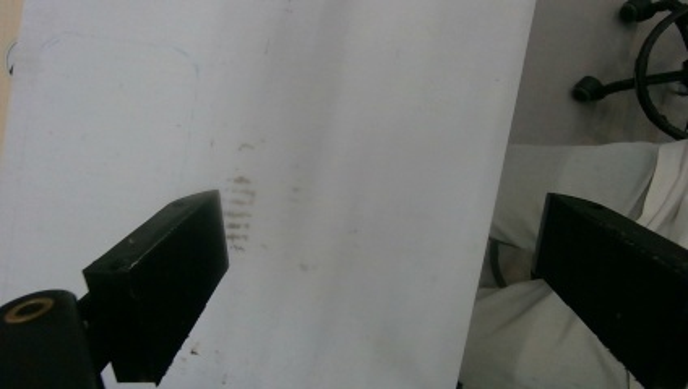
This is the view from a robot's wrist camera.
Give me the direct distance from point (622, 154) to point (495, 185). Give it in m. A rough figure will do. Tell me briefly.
About 0.23 meters.

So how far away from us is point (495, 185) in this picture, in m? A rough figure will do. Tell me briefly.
0.32 meters from the camera.

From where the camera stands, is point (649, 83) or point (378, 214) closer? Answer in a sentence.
It's point (378, 214).

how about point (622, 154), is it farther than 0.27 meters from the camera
yes

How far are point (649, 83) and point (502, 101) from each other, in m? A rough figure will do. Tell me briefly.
Roughly 0.77 meters in a straight line.

